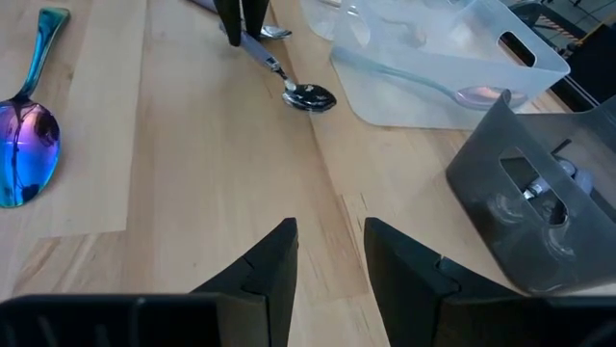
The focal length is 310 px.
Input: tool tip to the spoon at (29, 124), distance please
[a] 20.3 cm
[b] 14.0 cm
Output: [a] 20.3 cm
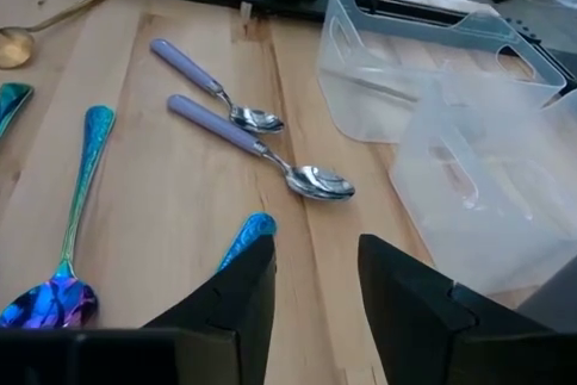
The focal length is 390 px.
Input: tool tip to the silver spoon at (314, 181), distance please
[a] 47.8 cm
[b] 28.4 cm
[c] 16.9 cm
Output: [c] 16.9 cm
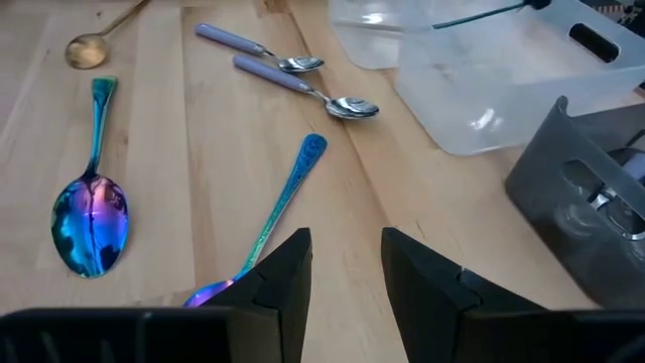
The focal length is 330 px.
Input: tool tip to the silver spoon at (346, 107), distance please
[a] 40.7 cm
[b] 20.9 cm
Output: [b] 20.9 cm
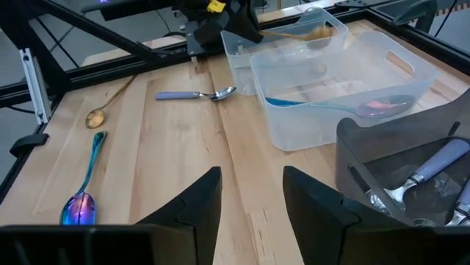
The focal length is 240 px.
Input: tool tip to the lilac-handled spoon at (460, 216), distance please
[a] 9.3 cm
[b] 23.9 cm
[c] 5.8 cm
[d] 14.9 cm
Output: [b] 23.9 cm
